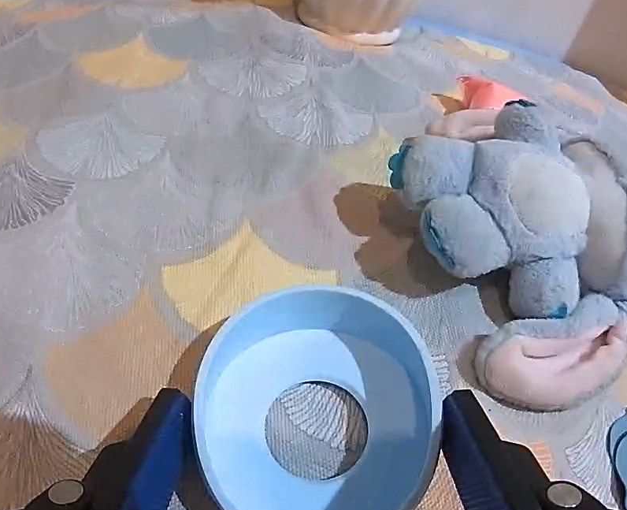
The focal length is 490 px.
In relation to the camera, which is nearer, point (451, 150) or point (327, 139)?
point (451, 150)

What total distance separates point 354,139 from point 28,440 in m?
0.170

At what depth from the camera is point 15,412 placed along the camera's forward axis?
0.106 m

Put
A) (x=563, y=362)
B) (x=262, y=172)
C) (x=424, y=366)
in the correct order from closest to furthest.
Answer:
(x=424, y=366) → (x=563, y=362) → (x=262, y=172)

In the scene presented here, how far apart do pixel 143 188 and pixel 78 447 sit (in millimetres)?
94

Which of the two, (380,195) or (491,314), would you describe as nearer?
(491,314)

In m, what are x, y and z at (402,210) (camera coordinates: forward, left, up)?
(0.184, -0.034, 0.017)

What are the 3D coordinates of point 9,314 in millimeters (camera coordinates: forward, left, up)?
(122, 90, -17)

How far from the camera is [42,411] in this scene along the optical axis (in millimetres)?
108

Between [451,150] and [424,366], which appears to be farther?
[451,150]

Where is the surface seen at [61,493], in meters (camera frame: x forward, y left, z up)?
(0.068, 0.044, -0.041)

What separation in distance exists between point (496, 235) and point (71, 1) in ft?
0.975

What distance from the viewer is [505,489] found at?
0.244 ft

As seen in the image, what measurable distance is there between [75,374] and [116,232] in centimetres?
5.1

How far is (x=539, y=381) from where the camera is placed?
13.6 centimetres

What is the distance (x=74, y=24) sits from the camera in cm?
23.3

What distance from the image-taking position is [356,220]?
0.176 meters

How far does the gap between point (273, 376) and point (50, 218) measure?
0.304ft

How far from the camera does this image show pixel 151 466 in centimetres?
8.3

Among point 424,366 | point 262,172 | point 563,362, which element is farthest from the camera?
point 262,172

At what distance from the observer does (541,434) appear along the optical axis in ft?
0.431

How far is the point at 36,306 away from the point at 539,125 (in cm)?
18.1

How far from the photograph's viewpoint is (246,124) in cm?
20.0
